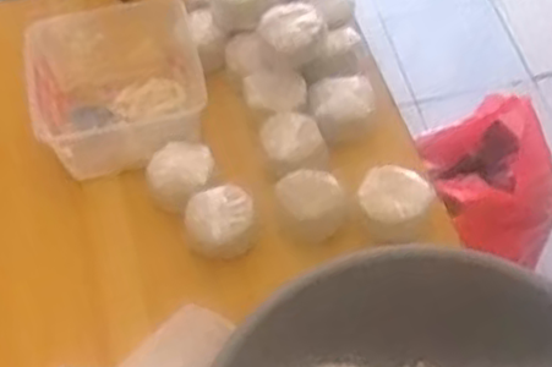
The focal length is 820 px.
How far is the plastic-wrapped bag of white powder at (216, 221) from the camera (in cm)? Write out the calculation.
Endpoints: (220, 184), (220, 259)
Real span ≈ 8.4 cm
Span in pixels = 259 - 184 = 75 px
Depth = focal length * real span / span in pixels = 820 * 8.4 / 75 = 91.8 cm
